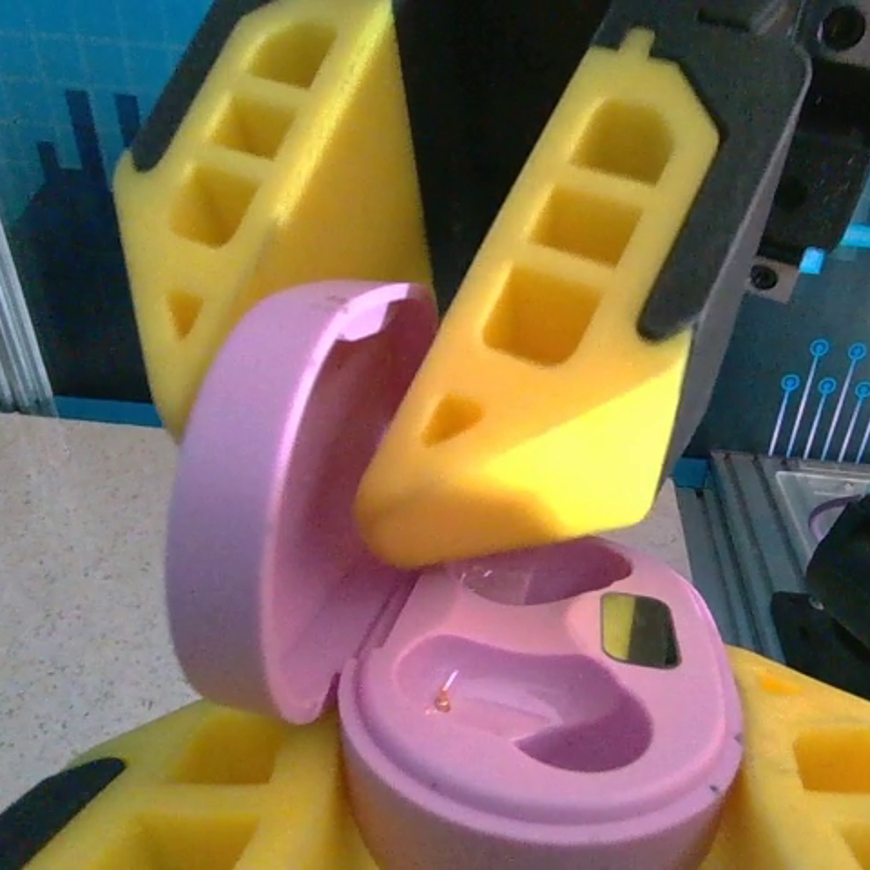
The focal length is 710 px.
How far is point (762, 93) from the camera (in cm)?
7.6
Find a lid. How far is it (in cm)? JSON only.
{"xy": [234, 571], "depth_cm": 5.4}
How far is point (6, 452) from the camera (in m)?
0.644
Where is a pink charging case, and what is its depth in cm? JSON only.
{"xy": [517, 738], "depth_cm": 6.8}
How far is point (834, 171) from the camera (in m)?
0.107
